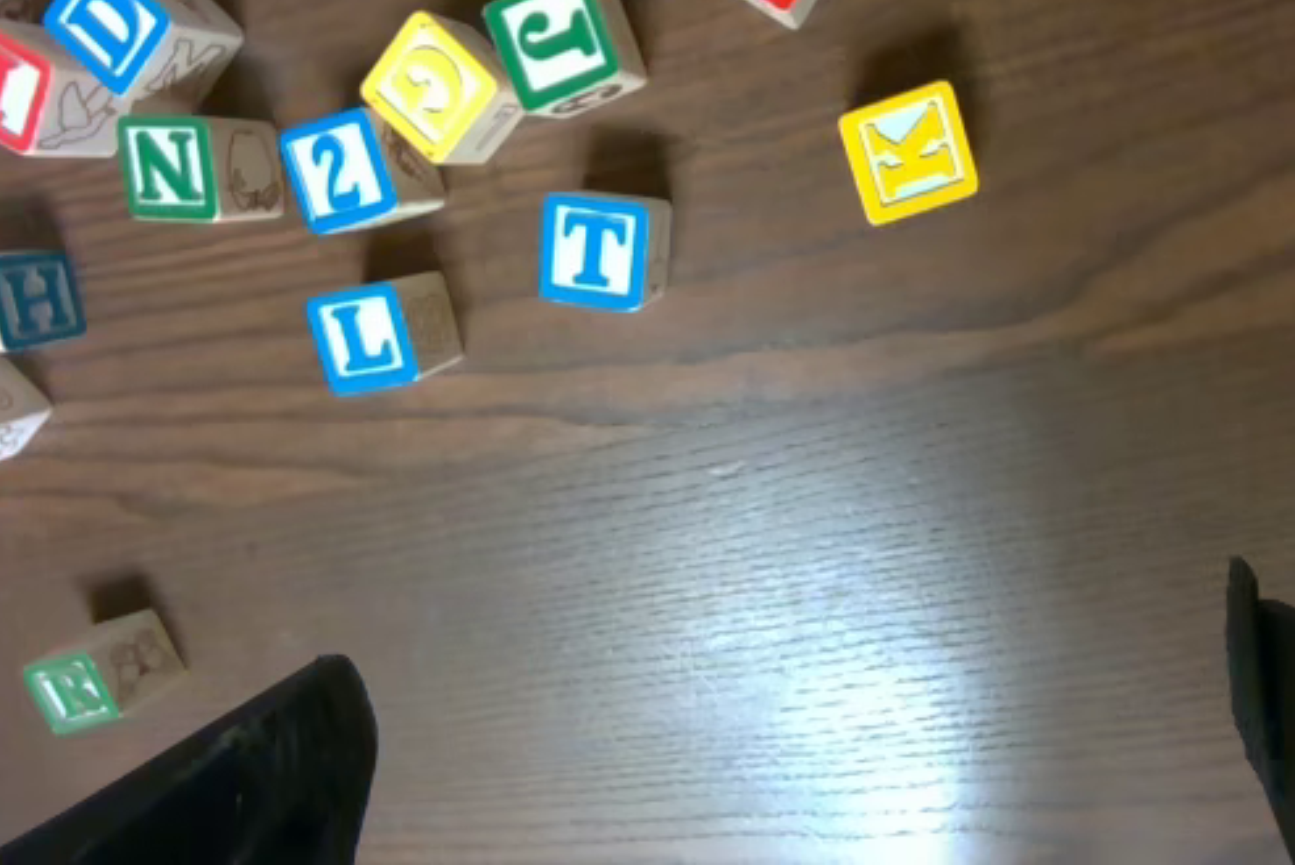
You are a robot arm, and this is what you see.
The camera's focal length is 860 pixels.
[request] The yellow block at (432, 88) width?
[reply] 3.1 centimeters.
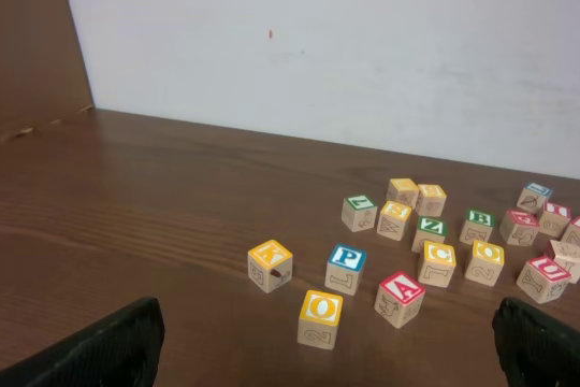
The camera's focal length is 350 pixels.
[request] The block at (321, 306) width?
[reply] 3.0 centimeters.
